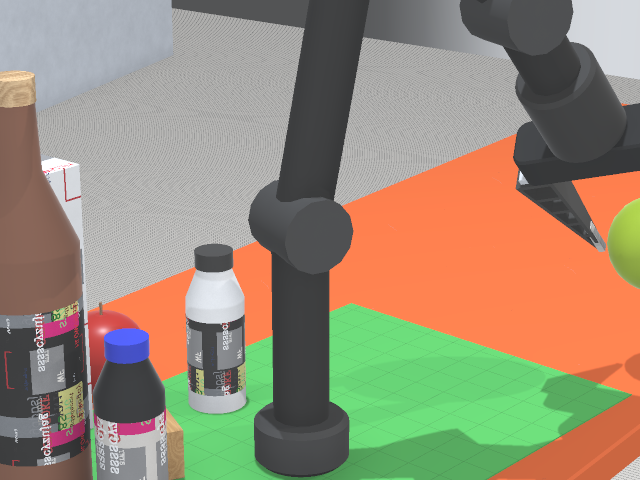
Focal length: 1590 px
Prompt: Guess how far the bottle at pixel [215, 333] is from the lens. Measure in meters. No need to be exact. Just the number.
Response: 1.2

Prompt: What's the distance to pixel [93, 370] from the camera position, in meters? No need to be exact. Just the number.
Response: 1.2

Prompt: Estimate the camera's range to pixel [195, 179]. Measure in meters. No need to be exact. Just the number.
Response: 4.7

